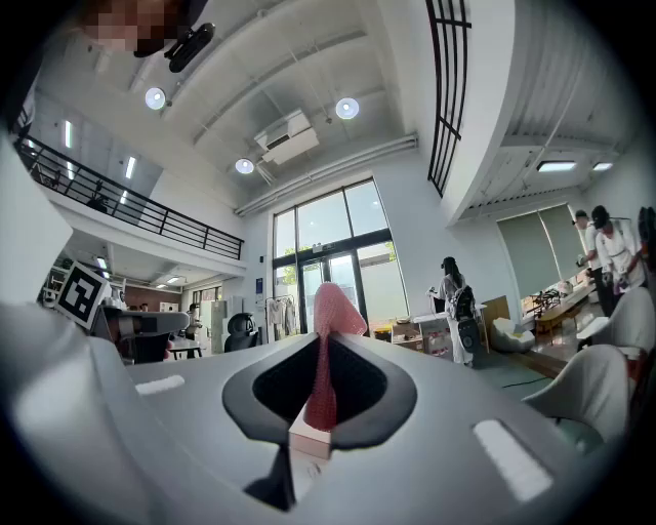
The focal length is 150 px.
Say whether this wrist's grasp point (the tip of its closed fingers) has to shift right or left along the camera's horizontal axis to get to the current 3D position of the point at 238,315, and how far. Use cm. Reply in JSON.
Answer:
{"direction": "left", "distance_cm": 62.6}

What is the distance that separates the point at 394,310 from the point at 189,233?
17.905ft

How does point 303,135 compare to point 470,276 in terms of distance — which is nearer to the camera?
point 470,276

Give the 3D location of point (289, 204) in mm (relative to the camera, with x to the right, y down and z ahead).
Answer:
(-1138, -1719, 4722)

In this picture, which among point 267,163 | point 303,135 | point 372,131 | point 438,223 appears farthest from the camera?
point 267,163

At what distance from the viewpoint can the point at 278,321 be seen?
11.726 ft

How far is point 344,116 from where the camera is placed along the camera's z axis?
8.641 feet

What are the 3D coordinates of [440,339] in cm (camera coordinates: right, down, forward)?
(169.1, 119.7, 184.2)

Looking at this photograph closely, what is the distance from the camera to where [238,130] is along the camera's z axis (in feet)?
10.667

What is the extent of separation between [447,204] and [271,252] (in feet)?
14.868

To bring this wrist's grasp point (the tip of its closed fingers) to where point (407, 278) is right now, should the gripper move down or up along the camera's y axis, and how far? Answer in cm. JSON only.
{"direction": "down", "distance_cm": 32.3}

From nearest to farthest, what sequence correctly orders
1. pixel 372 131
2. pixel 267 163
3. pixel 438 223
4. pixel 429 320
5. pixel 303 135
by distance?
pixel 429 320 → pixel 438 223 → pixel 303 135 → pixel 372 131 → pixel 267 163

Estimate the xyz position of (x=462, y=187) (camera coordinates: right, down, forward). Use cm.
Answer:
(197.7, -103.4, 169.7)

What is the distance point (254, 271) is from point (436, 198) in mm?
5072

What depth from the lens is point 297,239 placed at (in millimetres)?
4453

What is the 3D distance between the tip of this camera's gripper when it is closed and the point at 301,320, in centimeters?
394.1

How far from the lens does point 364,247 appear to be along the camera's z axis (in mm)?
3558

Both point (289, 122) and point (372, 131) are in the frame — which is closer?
point (289, 122)

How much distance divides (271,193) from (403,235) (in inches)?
152.51

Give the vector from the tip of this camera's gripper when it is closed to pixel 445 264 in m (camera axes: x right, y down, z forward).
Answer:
(1.635, 0.018, 1.709)

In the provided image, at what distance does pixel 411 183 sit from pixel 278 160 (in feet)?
11.322

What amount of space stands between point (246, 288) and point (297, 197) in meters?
3.167

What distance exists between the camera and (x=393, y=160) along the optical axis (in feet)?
11.433

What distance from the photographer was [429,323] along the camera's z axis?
6.720ft

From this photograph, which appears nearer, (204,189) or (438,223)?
(438,223)

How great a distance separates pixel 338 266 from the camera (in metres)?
3.732

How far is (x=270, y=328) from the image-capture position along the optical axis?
146.49 inches
